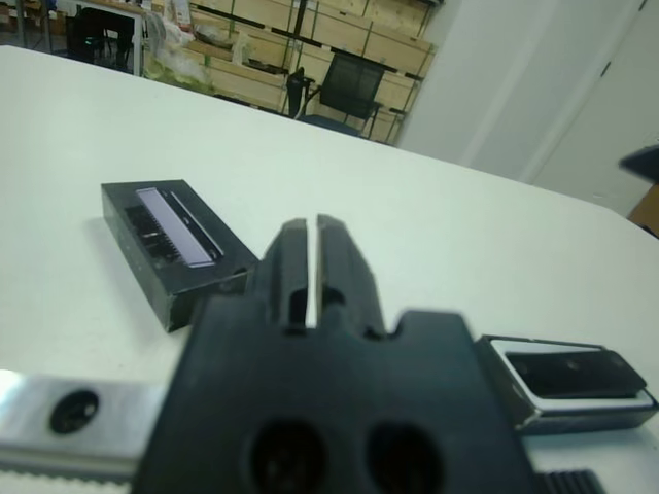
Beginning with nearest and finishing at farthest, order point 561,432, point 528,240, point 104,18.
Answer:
point 561,432
point 528,240
point 104,18

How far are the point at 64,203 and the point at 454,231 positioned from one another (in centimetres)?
37.2

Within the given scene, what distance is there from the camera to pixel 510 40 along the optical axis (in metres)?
2.246

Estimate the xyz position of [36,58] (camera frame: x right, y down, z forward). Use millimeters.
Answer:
(-455, -315, 485)

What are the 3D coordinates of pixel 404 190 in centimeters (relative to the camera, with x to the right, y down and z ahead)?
(13.2, -8.2, 43.2)

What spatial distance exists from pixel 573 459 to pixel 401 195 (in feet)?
1.058

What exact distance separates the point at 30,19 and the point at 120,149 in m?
4.186

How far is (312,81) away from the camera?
7.359 ft

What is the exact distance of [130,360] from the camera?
0.430 ft

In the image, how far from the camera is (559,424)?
14.9cm

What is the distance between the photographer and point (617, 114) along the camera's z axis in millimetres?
2117

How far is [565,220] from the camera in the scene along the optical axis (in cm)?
54.8

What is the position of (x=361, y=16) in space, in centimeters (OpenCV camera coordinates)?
(37.7, -173.1, 226.0)

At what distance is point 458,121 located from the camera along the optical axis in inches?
100.55

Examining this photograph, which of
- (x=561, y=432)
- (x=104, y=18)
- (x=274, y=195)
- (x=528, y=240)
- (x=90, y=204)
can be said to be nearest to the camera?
(x=561, y=432)

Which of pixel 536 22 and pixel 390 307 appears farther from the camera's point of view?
pixel 536 22

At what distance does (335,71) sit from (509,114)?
149.0cm

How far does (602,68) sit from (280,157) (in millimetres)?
3234

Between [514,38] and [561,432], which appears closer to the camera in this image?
[561,432]

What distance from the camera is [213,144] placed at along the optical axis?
37.5 cm

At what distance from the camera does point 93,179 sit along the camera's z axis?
23.9 cm

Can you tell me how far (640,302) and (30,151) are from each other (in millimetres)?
642

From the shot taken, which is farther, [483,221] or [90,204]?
[483,221]
